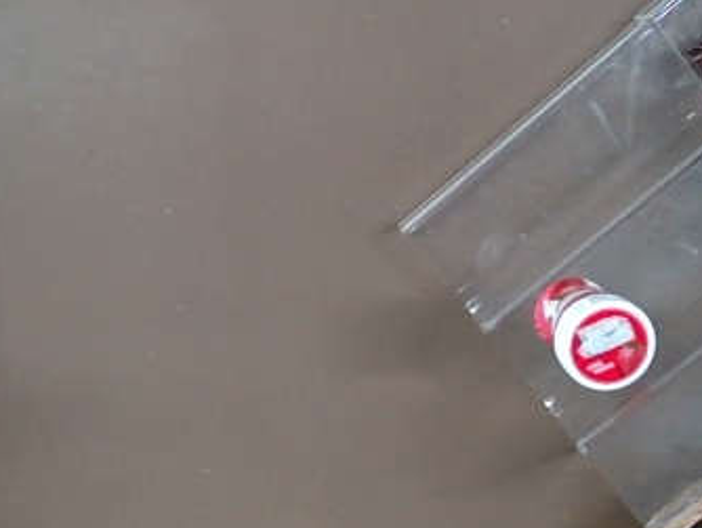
<question>Checking: how far is point column 249, row 520 from point column 188, row 480 in inches?</question>
<answer>2.3</answer>
<question>What's the z-distance of point column 299, row 476 from the camera in inches?</question>
<answer>25.6</answer>
<question>does point column 618, row 278 exceed 10 inches in distance from the camera
Yes or no?</question>
<answer>yes</answer>
<question>Compute the depth of point column 64, row 80 in camera coordinates. Measure in inches.</question>
<answer>23.8</answer>
<question>Give me the depth of point column 520, row 198. Measure in inches.</question>
<answer>24.0</answer>
<question>depth of point column 356, row 148
Measure in inches.</question>
<answer>23.9</answer>
